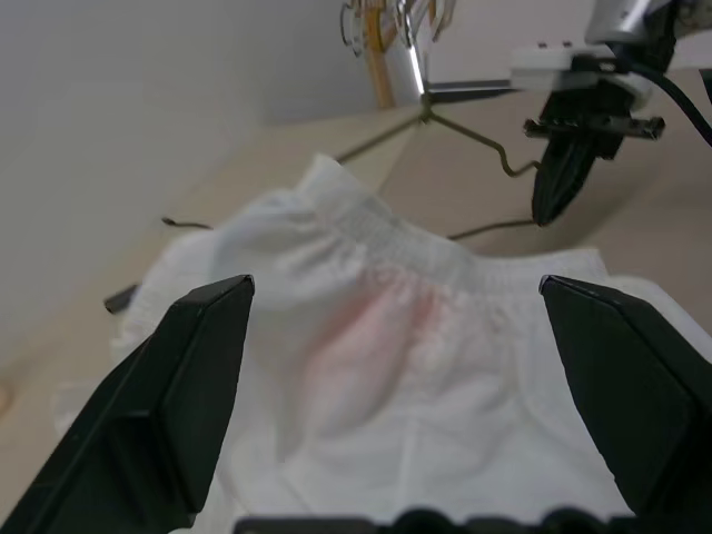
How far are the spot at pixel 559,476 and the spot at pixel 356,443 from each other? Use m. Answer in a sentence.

A straight line from the spot at pixel 559,476 to the spot at pixel 356,443 would be 0.129 m long.

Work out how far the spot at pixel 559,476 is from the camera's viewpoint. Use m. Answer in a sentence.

The spot at pixel 559,476 has a depth from the camera of 0.250 m.

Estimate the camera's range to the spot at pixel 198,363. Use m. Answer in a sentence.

The spot at pixel 198,363 is at a depth of 0.070 m.

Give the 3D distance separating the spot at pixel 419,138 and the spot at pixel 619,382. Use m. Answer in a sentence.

The spot at pixel 619,382 lies at a distance from the spot at pixel 419,138 of about 0.699 m.

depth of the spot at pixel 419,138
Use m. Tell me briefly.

The depth of the spot at pixel 419,138 is 0.729 m.

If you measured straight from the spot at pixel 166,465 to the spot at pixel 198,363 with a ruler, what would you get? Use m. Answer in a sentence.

The straight-line distance between the spot at pixel 166,465 and the spot at pixel 198,363 is 0.015 m.

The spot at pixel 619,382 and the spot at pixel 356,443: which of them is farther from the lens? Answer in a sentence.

For the spot at pixel 619,382 versus the spot at pixel 356,443, the deeper object is the spot at pixel 356,443.

